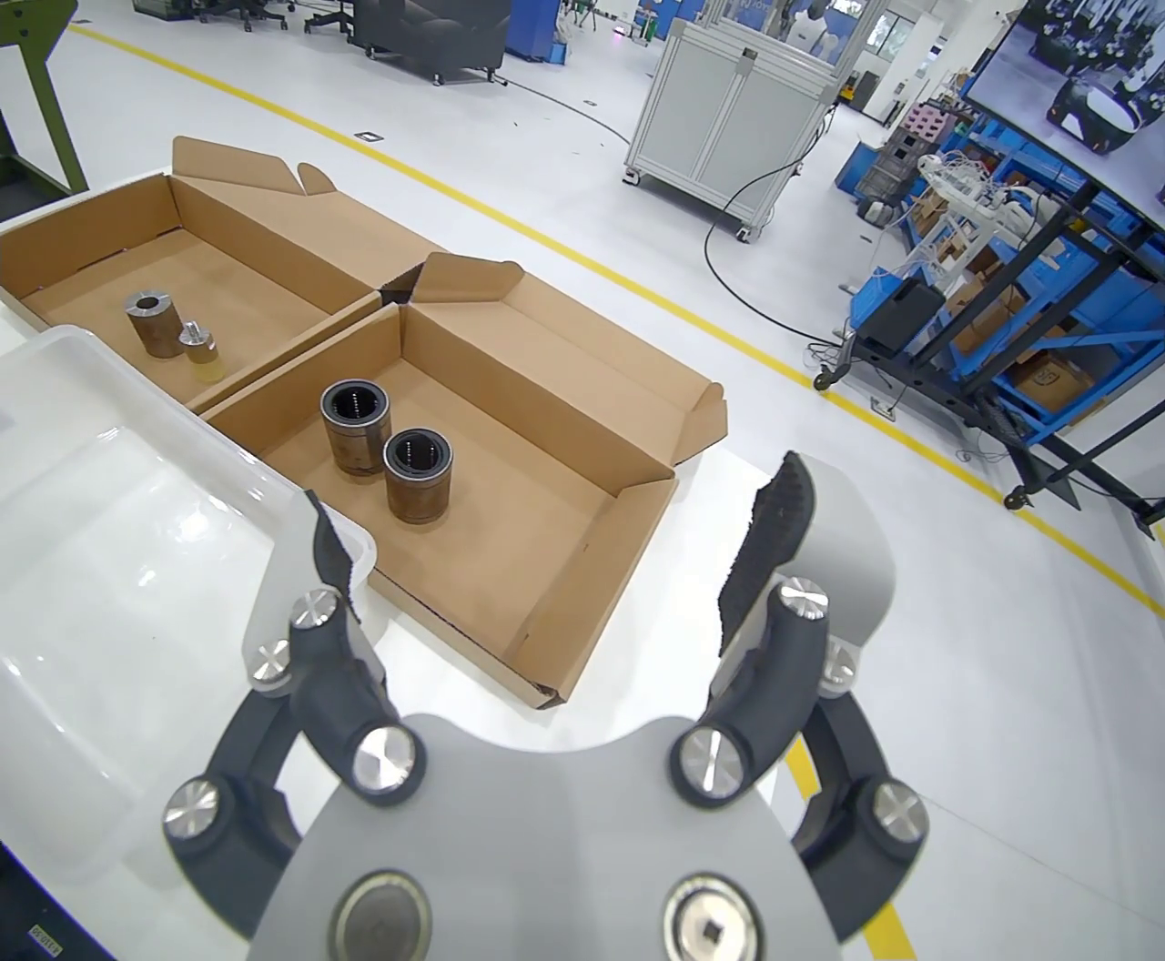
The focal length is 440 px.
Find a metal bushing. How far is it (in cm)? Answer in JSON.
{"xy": [419, 459], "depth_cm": 35.9}
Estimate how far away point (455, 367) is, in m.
0.455
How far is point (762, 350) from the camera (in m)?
1.866
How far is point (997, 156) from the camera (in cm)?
306.3
